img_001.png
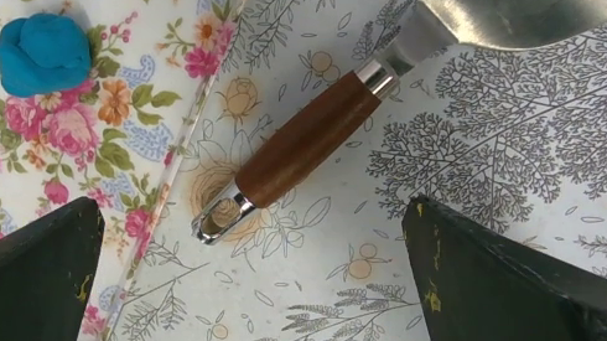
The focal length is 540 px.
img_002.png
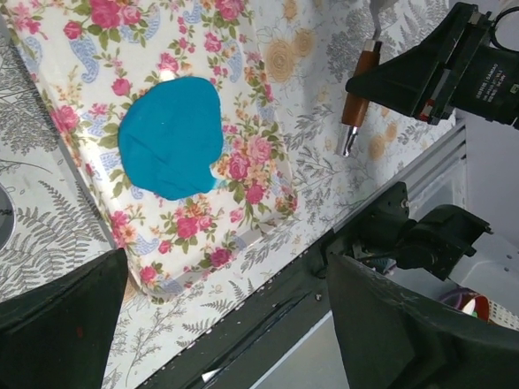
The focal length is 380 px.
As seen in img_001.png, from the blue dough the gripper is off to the right.
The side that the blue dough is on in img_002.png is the left.
